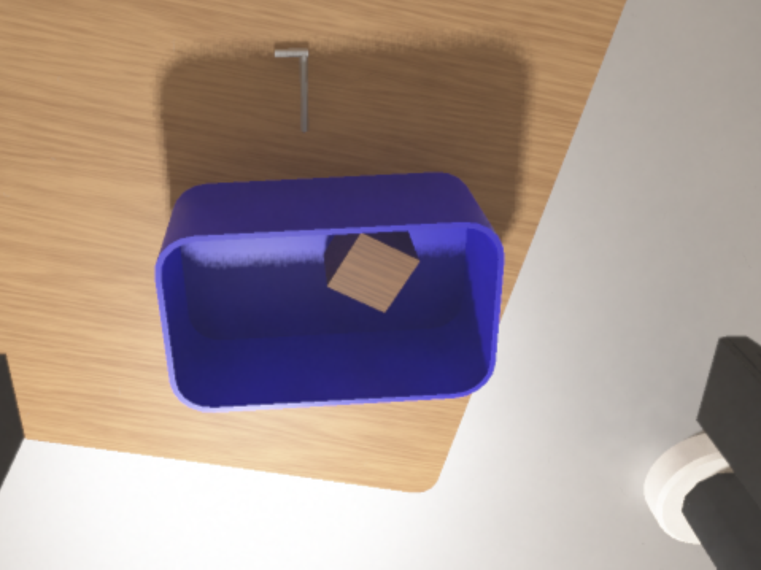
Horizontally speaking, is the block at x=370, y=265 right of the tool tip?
yep
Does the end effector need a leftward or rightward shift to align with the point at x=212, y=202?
left
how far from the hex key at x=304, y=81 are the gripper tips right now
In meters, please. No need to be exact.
0.29 m
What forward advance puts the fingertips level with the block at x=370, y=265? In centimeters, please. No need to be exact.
25 cm
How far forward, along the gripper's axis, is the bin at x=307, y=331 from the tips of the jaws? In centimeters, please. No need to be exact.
29 cm
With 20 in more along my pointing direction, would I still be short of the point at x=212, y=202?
nope
